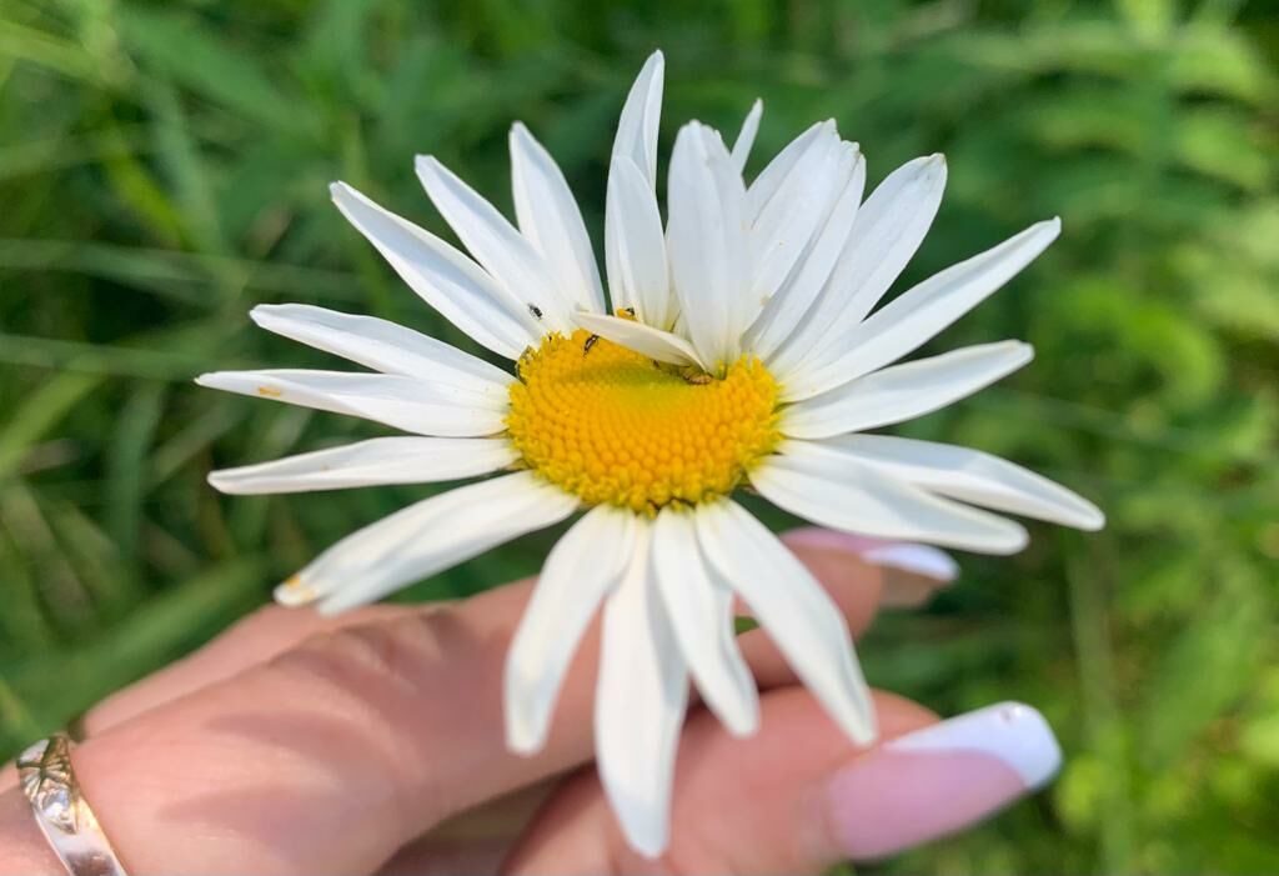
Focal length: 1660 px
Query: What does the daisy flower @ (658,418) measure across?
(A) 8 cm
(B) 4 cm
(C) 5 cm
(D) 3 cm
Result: (C) 5 cm
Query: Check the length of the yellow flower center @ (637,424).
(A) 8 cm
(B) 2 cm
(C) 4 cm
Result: (B) 2 cm
